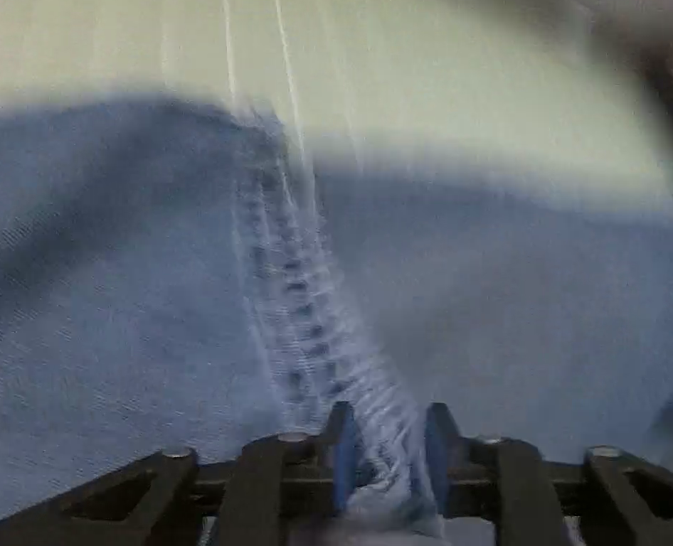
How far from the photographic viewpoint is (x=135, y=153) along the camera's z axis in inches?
7.06

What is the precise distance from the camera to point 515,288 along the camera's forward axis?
28.2cm

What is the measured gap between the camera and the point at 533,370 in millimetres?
261

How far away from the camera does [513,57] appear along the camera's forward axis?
47.1cm

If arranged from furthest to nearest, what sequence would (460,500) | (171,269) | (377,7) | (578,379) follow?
(377,7) > (578,379) > (171,269) > (460,500)

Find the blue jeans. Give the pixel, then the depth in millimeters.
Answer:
(35, 306), 159 millimeters

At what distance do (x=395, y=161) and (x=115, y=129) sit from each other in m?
0.174

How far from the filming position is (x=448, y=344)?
0.249 m

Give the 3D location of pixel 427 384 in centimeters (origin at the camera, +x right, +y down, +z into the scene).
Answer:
(4.0, 5.0, 23.2)

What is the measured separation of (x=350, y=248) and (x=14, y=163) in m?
0.149

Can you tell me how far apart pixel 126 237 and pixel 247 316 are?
0.182ft

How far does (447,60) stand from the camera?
1.324ft

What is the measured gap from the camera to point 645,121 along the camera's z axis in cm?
58.6

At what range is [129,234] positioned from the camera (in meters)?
0.184

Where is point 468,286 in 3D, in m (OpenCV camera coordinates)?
(0.068, 0.007, 0.269)

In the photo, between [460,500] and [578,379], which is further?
[578,379]

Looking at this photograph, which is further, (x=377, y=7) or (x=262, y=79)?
(x=377, y=7)

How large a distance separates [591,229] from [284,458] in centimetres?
31.5
